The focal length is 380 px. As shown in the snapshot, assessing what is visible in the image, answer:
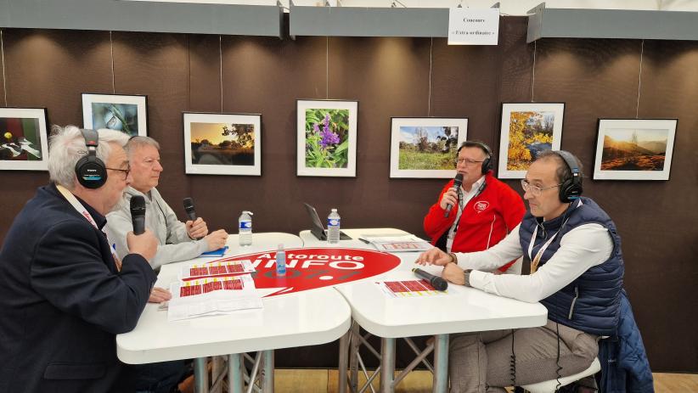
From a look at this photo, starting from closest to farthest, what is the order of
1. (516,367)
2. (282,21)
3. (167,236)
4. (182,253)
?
(516,367), (182,253), (167,236), (282,21)

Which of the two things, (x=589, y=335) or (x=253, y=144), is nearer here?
(x=589, y=335)

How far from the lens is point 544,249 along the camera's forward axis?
6.45 ft

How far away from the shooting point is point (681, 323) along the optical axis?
3.70m

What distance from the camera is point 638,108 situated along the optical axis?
360 centimetres

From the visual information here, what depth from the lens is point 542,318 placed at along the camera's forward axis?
162 centimetres

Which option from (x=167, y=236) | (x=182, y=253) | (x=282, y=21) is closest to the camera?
(x=182, y=253)

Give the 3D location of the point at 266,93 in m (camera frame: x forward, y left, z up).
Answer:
(3.59, 0.78, 0.97)

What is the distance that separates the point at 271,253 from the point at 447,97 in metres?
2.26

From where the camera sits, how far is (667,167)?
3604mm

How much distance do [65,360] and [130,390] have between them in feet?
1.02

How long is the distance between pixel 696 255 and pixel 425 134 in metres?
2.86

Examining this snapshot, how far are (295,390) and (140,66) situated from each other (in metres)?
3.19

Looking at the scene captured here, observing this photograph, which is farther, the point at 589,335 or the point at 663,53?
the point at 663,53

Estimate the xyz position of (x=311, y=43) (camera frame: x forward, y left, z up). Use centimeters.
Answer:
(354, 35, 142)

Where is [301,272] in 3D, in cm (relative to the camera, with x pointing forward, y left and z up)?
(212, 26, -42)

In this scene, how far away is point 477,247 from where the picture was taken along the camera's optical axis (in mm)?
2930

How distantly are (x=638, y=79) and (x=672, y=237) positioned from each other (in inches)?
61.0

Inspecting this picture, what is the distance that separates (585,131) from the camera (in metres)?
3.63

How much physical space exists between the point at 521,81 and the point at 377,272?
2.56 m

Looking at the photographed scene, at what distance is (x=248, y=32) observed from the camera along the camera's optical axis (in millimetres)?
3273

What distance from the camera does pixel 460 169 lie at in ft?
9.89

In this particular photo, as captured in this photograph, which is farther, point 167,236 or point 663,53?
point 663,53
